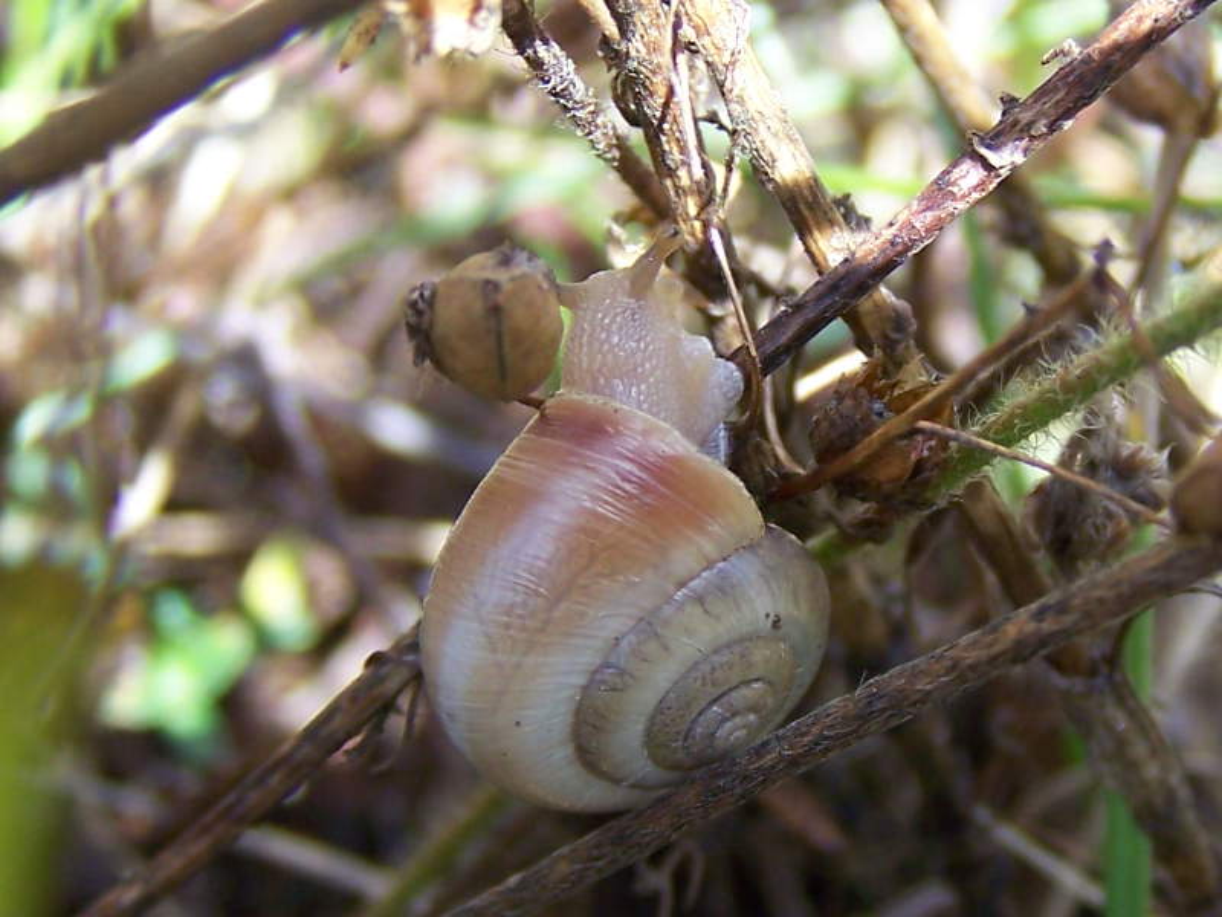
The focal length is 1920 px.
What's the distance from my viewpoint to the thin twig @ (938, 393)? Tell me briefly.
6.3 cm from the camera.
